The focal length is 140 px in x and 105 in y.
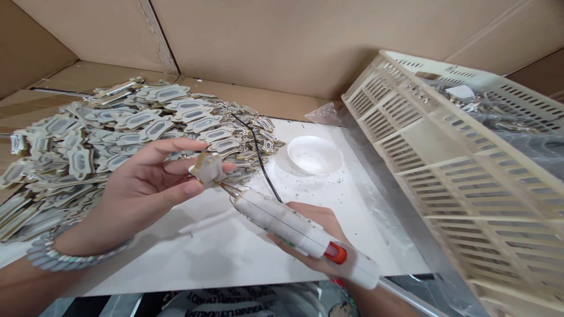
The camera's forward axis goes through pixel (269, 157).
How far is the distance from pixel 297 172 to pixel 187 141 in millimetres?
225

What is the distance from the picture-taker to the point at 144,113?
0.193 m

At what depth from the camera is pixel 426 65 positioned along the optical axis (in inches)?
12.91

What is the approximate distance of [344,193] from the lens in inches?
11.08

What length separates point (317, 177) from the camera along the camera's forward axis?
0.958ft

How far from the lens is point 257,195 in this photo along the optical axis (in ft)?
0.355

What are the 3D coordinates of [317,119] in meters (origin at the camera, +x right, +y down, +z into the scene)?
(0.139, -0.147, 0.402)

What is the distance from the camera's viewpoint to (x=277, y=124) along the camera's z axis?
0.375 metres

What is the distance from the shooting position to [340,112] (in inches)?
16.70

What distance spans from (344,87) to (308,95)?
0.117m

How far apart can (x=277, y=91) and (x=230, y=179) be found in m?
0.405

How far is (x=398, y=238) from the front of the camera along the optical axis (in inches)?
9.72

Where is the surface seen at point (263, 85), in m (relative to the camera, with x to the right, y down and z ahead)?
(-0.019, -0.293, 0.427)

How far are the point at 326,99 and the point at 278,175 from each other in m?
0.423

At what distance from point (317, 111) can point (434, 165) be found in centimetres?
29.1

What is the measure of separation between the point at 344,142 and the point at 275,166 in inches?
8.70

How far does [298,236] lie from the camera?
8.9cm

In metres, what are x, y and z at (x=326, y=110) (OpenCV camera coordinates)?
(0.167, -0.180, 0.401)
